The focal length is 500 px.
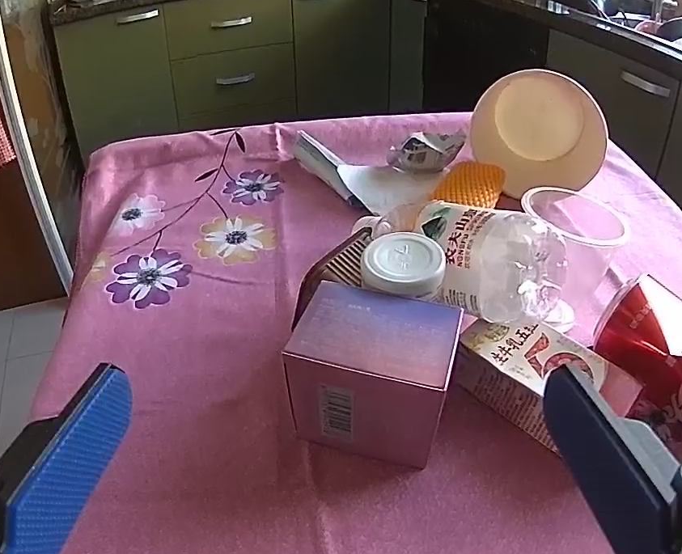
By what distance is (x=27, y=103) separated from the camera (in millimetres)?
1114

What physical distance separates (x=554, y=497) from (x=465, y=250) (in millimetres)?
151

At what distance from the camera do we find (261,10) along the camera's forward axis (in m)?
1.569

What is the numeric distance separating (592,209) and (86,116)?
5.539 feet

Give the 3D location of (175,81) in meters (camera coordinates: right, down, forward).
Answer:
(-0.595, -0.691, 1.612)

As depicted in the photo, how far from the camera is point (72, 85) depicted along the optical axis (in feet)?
4.826

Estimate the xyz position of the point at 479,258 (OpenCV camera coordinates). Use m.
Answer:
(0.077, -0.010, 0.272)

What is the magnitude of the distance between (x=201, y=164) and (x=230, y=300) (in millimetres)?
220

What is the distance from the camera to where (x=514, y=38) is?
3.792ft

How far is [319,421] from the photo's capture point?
0.835ft

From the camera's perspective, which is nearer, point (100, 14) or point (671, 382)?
point (671, 382)

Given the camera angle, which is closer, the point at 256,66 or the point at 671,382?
the point at 671,382

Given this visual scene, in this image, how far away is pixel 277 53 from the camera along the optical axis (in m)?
1.684

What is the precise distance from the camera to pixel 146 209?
462mm

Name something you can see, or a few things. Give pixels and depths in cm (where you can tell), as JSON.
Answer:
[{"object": "clear plastic bottle", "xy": [489, 260]}, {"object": "milk carton", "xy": [526, 370], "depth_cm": 26.6}, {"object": "tipped paper bowl", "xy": [539, 130], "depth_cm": 45.5}, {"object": "clear cup", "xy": [577, 230]}, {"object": "small white-lidded jar", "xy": [399, 263], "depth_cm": 26.4}, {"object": "purple box", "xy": [367, 373], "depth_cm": 21.8}]

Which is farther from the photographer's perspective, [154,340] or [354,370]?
[154,340]

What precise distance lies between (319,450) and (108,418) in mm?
186

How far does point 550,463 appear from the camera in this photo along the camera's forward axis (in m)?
0.254
